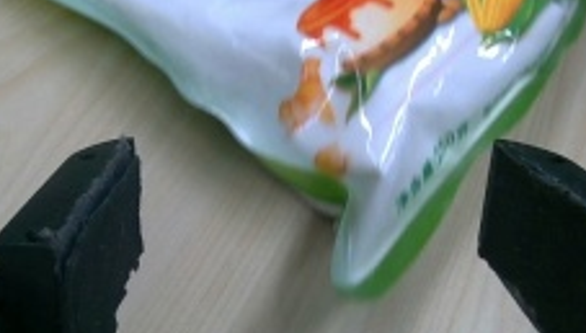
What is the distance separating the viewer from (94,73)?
19.6 cm

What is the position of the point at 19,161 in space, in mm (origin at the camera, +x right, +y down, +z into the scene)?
(-88, -2, 174)

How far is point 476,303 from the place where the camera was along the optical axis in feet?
0.565

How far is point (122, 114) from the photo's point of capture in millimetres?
189

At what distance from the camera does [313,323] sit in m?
0.161

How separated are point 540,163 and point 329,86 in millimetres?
75

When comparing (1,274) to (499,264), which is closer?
(1,274)

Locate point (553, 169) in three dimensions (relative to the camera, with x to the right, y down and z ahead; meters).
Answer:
(0.041, 0.000, 0.090)

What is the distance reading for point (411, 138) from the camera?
0.157 metres

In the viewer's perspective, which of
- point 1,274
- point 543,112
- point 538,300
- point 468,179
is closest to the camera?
point 1,274

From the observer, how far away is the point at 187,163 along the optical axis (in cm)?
18.3

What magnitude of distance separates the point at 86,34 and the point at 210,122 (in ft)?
0.201

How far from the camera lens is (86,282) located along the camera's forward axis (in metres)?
0.072

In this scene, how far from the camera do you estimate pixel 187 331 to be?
0.155m

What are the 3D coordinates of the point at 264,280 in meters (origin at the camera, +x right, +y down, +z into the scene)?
(-0.009, 0.033, 0.166)

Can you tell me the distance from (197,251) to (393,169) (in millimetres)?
63

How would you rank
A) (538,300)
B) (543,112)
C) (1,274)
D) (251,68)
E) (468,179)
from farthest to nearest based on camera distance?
(543,112)
(468,179)
(251,68)
(538,300)
(1,274)

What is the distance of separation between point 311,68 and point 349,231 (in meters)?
0.047

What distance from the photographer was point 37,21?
20.5 cm

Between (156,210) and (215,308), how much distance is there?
3.6cm

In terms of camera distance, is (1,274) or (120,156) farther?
(120,156)

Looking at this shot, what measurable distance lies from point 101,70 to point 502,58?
134 mm

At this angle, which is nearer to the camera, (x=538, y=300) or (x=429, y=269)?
(x=538, y=300)
